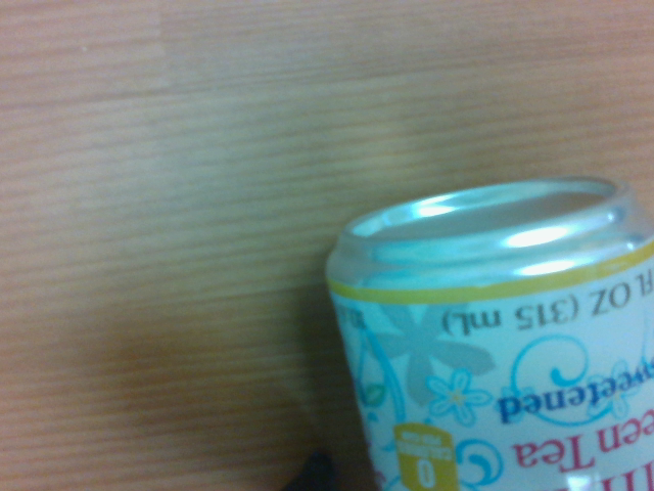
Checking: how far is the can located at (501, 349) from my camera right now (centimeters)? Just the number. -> 7.7
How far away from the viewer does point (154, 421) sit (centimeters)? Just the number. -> 11.1
